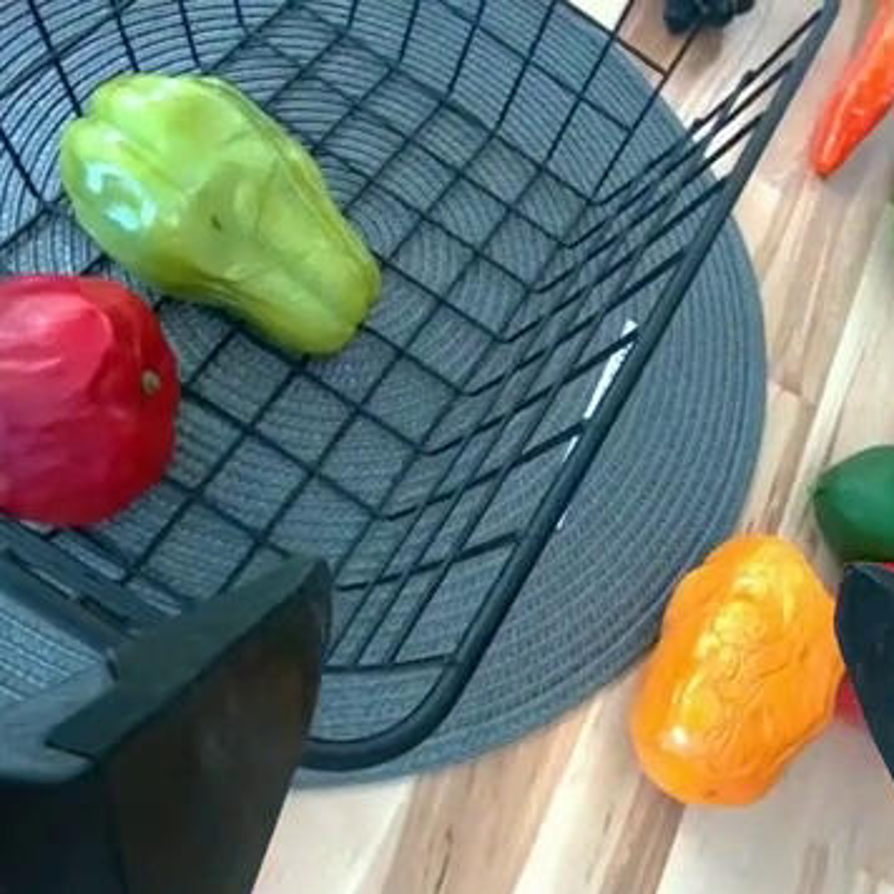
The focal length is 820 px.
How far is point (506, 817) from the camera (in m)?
0.253
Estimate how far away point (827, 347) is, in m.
0.364
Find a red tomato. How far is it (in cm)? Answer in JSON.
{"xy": [48, 398], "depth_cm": 20.0}
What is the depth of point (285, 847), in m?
0.232
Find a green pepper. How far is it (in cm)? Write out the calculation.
Location: (212, 207)
Endpoints: (160, 290), (290, 134)
Span in the image = √((290 - 160)² + (290 - 134)²) = 203 px
Real span ≈ 6.3 cm
Depth = focal length · real span / span in the image = 820 · 6.3 / 203 = 25.4 cm
